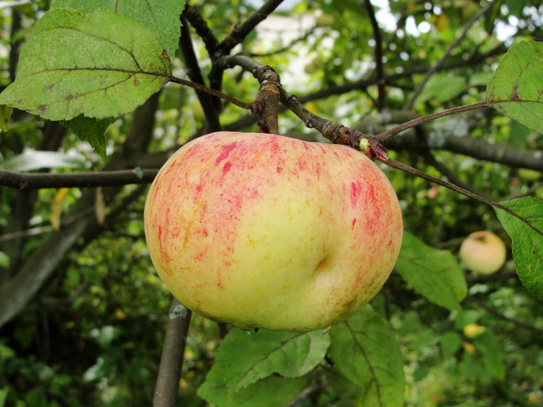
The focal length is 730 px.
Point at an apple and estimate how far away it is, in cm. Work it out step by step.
Pixel: (272, 229)
Endpoints: (144, 217), (401, 242)
Apparent size = √((401 - 144)² + (242 - 217)²) = 258 px
Real size ≈ 7.6 cm
Distance from the camera = focal length · real size / apparent size = 730 · 7.6 / 258 = 21.5 cm
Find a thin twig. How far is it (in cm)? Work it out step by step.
Pixel: (428, 118)
Endpoints: (375, 137), (488, 103)
Apparent size = √((488 - 375)² + (137 - 103)²) = 118 px
Real size ≈ 3.6 cm
Distance from the camera = focal length · real size / apparent size = 730 · 3.6 / 118 = 22.3 cm
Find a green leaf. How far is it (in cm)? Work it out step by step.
Pixel: (265, 356)
Endpoints: (213, 366), (329, 344)
Apparent size = √((329 - 213)² + (366 - 344)²) = 118 px
Real size ≈ 4.5 cm
Distance from the camera = focal length · real size / apparent size = 730 · 4.5 / 118 = 27.8 cm
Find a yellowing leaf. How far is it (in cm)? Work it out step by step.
Pixel: (58, 208)
Endpoints: (53, 228), (62, 187)
Apparent size = √((62 - 53)² + (228 - 187)²) = 42 px
Real size ≈ 2.5 cm
Distance from the camera = focal length · real size / apparent size = 730 · 2.5 / 42 = 43.5 cm
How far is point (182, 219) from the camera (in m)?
0.212
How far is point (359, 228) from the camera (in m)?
0.216
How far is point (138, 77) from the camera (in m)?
0.219
